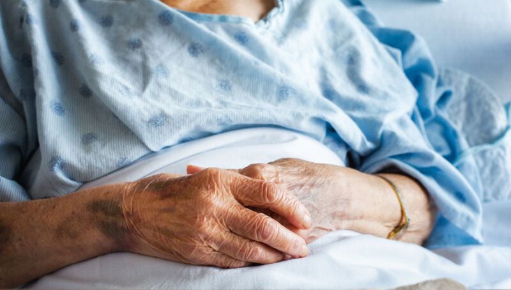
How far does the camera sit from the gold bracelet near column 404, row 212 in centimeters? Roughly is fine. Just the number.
53
